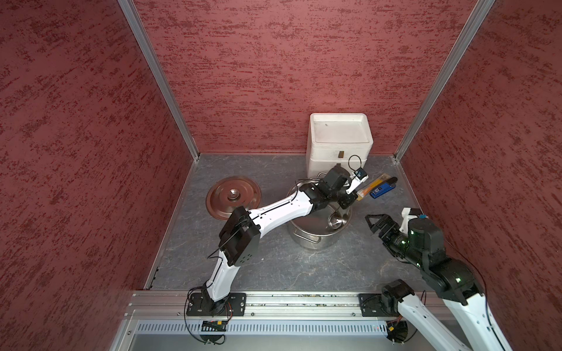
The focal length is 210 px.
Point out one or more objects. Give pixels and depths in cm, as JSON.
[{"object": "blue stapler", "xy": [390, 183], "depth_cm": 106.2}]
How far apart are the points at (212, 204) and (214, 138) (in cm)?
38.3
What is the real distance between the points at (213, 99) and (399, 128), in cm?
96.8
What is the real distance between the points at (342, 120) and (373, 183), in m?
0.36
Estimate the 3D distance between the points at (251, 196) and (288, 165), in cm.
28.2
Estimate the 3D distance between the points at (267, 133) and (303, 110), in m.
0.23
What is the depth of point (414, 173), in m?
1.14
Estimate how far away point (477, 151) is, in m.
0.76
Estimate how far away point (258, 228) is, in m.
0.50
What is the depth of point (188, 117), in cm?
108.0
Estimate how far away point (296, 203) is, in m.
0.58
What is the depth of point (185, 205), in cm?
101.8
